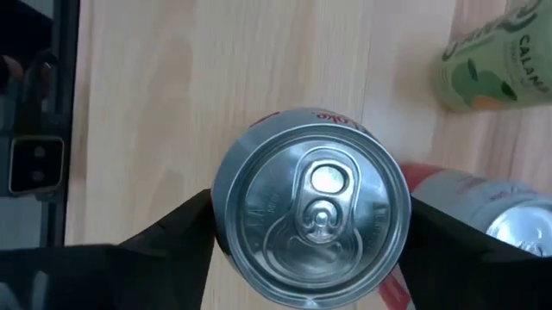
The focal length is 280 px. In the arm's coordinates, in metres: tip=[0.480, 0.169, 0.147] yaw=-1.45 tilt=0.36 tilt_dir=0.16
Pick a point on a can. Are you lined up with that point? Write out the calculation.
Can: at (311, 196)
Spot straight below the gripper: (306, 203)
Error right in the picture ≈ 0.000 m
Error up in the picture ≈ 0.006 m
Picture right, in the arm's axes = (cos(yaw), sin(yaw)) = (cos(-1.45), sin(-1.45)) = (0.121, -0.993)
Picture up, in the arm's axes = (-sin(yaw), cos(yaw)) = (0.993, 0.121)
Move = error right × picture right + error up × picture up = 0.000 × (0.121, -0.993) + 0.006 × (0.993, 0.121) = (0.006, 0.001) m
Goal = tip + move = (0.480, 0.169) + (0.006, 0.001) = (0.486, 0.170) m
Distance to move = √(0.006² + 0.001²) = 0.006 m
Lined up (within 0.02 m)? 0.006 < 0.02, so yes
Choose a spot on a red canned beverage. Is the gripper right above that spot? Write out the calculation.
Red canned beverage: at (501, 207)
Spot straight below the gripper: (306, 203)
Error right in the picture ≈ 0.099 m
Error up in the picture ≈ -0.007 m
Picture right, in the arm's axes = (cos(yaw), sin(yaw)) = (cos(-1.45), sin(-1.45)) = (0.121, -0.993)
Picture up, in the arm's axes = (-sin(yaw), cos(yaw)) = (0.993, 0.121)
Move = error right × picture right + error up × picture up = 0.099 × (0.121, -0.993) + (-0.007) × (0.993, 0.121) = (0.005, -0.099) m
Goal = tip + move = (0.480, 0.169) + (0.005, -0.099) = (0.485, 0.070) m
Distance to move = √(0.005² + (-0.099)²) = 0.099 m
Lined up (within 0.02 m)? 0.099 ≥ 0.02, so no
